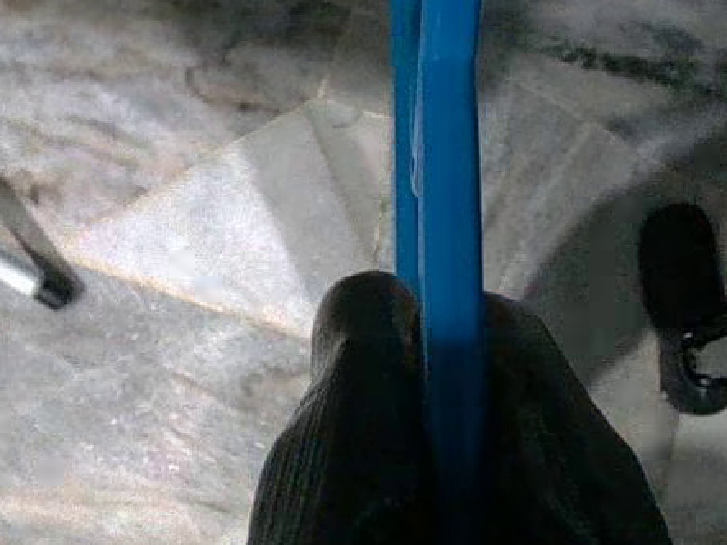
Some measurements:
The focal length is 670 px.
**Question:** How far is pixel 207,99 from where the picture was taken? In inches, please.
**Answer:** Its depth is about 25 in.

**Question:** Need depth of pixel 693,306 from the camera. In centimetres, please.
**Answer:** That's 58 cm.

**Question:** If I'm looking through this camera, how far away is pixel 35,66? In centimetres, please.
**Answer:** 64 cm from the camera.

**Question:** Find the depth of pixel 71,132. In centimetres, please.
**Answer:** Maybe 64 cm.

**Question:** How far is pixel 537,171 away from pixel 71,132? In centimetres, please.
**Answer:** Around 44 cm.

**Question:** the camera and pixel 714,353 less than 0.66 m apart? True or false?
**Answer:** true

